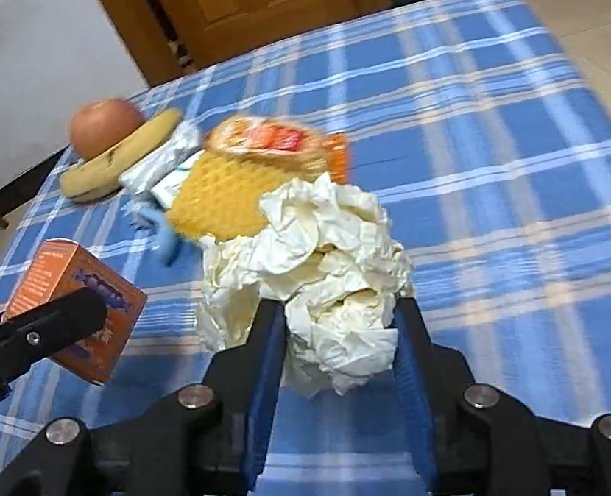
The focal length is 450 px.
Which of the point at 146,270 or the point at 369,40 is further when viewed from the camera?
the point at 369,40

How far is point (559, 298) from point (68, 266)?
21.1 cm

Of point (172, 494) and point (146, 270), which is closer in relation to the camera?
point (172, 494)

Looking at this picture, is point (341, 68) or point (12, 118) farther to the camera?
point (12, 118)

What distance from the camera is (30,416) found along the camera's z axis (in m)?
0.25

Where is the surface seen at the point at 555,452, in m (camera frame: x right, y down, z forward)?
(0.043, 0.037, 0.065)

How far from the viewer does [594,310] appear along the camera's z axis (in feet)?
0.55

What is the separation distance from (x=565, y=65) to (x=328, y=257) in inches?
10.62

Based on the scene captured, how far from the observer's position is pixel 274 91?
388 mm

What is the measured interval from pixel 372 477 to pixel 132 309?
0.406ft

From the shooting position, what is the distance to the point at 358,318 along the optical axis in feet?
0.37

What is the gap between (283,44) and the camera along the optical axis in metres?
0.45

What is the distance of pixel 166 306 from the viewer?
0.27m

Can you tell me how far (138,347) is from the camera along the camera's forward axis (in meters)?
0.26

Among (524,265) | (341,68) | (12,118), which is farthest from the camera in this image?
(12,118)

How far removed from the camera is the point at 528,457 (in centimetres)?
6.0

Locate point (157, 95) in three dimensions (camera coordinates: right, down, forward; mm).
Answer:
(-180, -178, 498)

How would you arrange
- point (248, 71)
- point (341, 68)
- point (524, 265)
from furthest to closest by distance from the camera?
1. point (248, 71)
2. point (341, 68)
3. point (524, 265)

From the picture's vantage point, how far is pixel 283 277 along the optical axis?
0.387ft

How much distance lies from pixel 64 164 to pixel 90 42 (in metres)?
1.25

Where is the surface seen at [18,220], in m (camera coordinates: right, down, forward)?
(-1.315, -0.088, 1.759)

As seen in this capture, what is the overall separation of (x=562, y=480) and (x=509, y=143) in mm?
225

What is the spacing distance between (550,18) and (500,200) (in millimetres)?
1543
